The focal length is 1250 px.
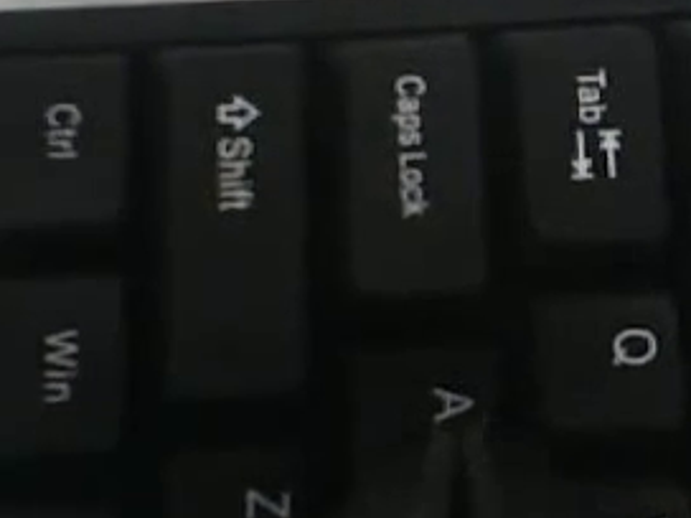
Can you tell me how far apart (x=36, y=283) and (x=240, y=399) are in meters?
0.025

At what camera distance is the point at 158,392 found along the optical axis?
129 millimetres

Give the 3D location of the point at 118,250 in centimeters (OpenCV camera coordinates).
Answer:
(-2.3, -0.1, 13.2)

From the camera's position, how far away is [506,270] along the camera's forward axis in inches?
4.98

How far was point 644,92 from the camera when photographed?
128 mm

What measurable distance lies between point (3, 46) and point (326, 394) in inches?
2.09

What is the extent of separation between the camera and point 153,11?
0.141 m

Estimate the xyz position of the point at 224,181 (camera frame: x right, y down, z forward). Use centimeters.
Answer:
(-1.2, -0.8, 13.1)

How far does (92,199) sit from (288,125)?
0.022 m

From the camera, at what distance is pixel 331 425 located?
0.126m

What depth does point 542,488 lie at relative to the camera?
0.100 m

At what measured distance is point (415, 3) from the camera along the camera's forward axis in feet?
0.448

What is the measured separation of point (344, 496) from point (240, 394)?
0.015 metres

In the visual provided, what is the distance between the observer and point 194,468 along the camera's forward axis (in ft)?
0.415

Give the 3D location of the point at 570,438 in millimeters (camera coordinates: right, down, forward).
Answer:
(22, 18, 123)

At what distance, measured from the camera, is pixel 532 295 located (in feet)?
0.413

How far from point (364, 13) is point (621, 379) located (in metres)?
0.048
